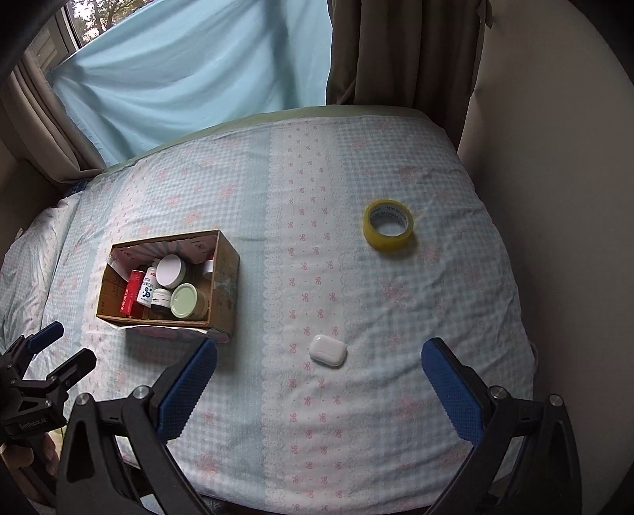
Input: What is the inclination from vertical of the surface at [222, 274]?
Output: 2 degrees
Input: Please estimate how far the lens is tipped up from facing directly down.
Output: 27 degrees
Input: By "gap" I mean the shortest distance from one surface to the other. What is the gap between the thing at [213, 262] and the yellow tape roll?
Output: 236 millimetres
